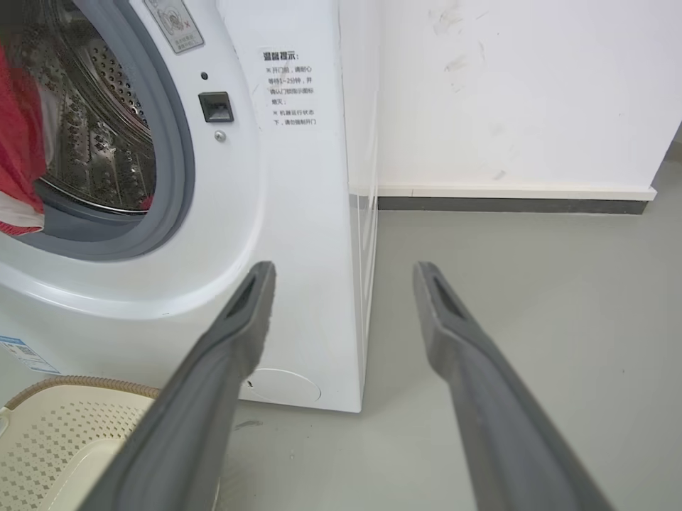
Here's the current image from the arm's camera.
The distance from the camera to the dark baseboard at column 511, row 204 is 914 millimeters.
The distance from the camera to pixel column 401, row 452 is 514 millimeters.
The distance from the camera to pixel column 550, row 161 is 826 millimeters.
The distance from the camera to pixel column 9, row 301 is 459 millimeters.
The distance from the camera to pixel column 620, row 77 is 686 millimeters.
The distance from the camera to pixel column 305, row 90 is 227 millimeters.
